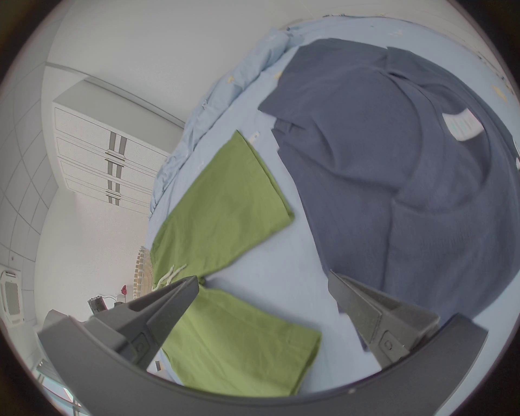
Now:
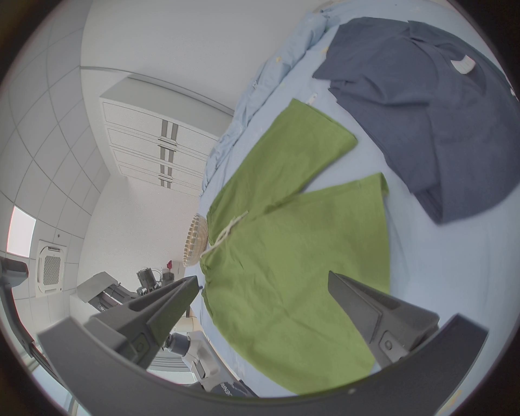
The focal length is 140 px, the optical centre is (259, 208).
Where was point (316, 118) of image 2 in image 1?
[253, 169]
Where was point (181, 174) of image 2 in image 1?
[129, 190]
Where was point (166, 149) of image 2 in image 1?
[114, 164]
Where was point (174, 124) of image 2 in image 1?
[122, 137]
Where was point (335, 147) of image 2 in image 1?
[267, 223]
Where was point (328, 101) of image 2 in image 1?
[270, 147]
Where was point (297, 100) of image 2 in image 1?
[240, 134]
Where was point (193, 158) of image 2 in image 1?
[142, 174]
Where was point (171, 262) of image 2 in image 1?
[126, 287]
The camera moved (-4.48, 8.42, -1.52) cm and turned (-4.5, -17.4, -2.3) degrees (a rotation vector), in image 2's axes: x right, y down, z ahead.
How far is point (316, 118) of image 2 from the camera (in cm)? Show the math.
In image 1: (253, 169)
Lens distortion: too large to triangulate
Depth by eye ≈ 21.1 cm
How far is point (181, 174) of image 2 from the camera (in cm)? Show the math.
In image 1: (129, 190)
Lens distortion: too large to triangulate
Depth by eye ≈ 191.2 cm
